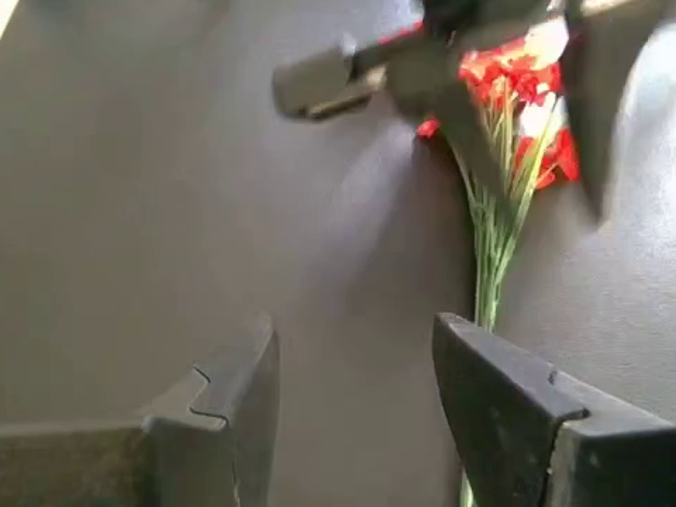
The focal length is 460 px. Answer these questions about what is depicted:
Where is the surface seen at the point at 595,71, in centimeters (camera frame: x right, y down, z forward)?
(8.5, -6.0, 15.2)

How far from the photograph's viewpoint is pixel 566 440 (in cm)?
5.9

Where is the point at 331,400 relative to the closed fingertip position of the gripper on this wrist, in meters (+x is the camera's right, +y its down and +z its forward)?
(-0.012, 0.049, 0.102)

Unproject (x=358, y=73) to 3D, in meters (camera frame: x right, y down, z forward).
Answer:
(0.008, -0.067, 0.171)

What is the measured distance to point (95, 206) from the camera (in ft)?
0.903

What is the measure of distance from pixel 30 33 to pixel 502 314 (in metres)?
0.439

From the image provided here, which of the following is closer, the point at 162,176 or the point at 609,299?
the point at 609,299

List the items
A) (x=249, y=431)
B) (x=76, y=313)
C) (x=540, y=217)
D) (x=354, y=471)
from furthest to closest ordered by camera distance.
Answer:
1. (x=540, y=217)
2. (x=76, y=313)
3. (x=354, y=471)
4. (x=249, y=431)

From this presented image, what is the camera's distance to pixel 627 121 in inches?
12.69

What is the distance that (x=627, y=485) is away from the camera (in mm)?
50

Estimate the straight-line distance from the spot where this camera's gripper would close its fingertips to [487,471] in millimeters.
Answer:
39

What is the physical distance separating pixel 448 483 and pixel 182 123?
10.83 inches

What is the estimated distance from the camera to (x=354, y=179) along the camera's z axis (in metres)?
0.289

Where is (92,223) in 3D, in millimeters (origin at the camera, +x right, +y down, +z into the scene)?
(-146, -18, 267)

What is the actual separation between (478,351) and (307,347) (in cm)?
15.1

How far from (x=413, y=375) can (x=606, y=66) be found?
0.147 meters

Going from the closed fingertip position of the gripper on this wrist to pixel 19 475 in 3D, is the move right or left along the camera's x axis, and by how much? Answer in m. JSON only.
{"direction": "left", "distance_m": 0.034}

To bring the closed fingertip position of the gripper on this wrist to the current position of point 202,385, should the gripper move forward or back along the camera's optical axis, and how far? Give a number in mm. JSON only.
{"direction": "back", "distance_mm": 42}

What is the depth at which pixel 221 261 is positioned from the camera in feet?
0.831

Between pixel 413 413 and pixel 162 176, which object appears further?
pixel 162 176

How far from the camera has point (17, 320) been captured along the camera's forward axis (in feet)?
0.759

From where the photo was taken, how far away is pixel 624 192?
285mm

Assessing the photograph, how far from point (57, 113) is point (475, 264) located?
1.005ft

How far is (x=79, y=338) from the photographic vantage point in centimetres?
22.6

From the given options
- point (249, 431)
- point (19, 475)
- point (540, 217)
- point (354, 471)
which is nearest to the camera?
point (19, 475)

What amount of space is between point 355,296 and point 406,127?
13.8 cm

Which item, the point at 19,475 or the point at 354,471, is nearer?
the point at 19,475
